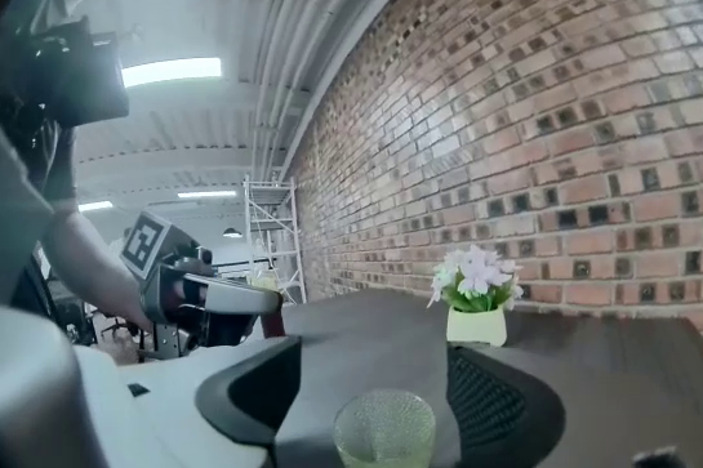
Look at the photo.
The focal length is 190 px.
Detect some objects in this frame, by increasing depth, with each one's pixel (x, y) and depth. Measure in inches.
1. potted flower plant: [476, 284]; 11.9 in
2. metal scaffold: [277, 246]; 137.6 in

